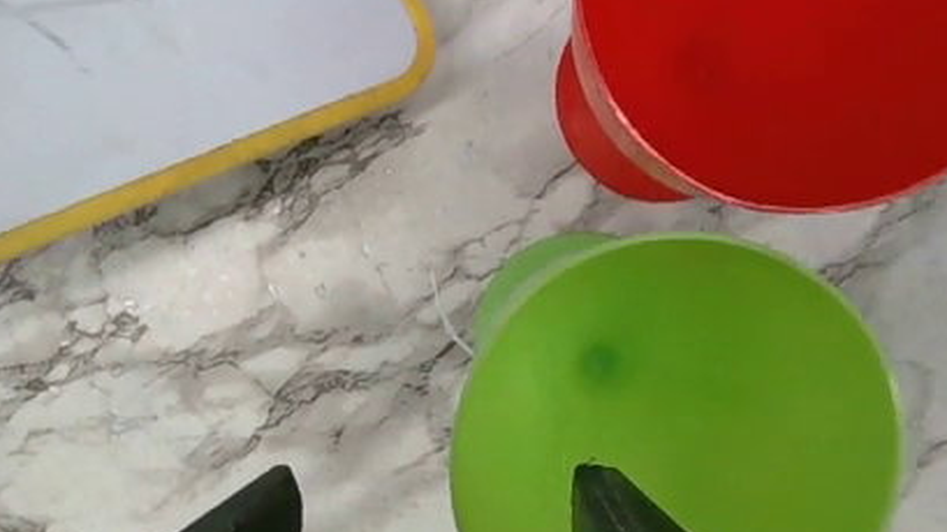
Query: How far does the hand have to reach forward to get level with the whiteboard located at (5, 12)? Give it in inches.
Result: 5.2 inches.
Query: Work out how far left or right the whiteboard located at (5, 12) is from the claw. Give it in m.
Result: Left 0.110 metres.
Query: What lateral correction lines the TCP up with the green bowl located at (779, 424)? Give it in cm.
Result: Right 7.2 centimetres.
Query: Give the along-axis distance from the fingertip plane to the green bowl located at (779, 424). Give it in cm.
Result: 3.5 centimetres.
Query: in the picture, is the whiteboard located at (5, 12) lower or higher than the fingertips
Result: Higher.
